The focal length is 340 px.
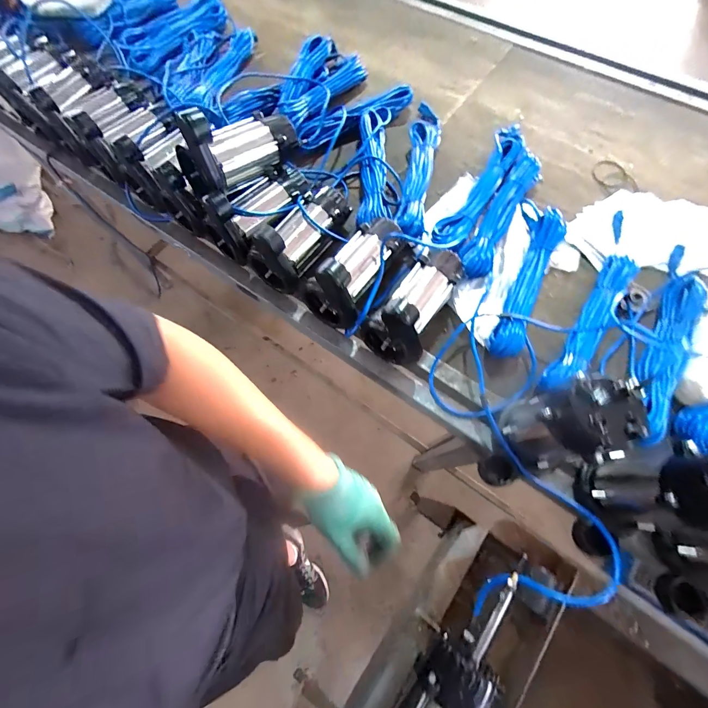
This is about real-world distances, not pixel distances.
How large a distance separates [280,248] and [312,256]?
0.495ft

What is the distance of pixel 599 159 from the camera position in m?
0.856

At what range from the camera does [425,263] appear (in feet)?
2.169

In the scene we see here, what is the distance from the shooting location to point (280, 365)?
1523 millimetres

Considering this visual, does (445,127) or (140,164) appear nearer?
(140,164)

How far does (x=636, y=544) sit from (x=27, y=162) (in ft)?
8.530

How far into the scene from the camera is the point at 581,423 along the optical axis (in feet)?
1.340

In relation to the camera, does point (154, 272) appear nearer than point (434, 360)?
No

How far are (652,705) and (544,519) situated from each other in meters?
0.516

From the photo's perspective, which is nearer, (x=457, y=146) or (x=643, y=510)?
(x=643, y=510)

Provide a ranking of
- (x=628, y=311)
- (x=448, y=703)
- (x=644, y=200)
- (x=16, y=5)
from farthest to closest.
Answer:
(x=16, y=5) → (x=644, y=200) → (x=628, y=311) → (x=448, y=703)

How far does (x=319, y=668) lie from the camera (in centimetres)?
115.9

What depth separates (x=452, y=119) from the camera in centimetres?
91.7

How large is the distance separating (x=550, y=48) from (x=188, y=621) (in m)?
1.545

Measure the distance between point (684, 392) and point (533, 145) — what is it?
67.8 cm

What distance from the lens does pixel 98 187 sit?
0.937m

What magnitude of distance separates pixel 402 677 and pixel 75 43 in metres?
1.855

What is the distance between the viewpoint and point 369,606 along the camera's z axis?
123.7 centimetres

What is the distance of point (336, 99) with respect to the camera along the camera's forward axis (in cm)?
96.6

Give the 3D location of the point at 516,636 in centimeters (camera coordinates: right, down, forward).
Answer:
(24.8, 43.3, 52.0)

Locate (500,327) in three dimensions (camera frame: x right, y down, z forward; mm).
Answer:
(280, -51, 649)

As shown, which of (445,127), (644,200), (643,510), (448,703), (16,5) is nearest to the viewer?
(448,703)

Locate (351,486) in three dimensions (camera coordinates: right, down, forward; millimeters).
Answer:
(-3, 154, 396)
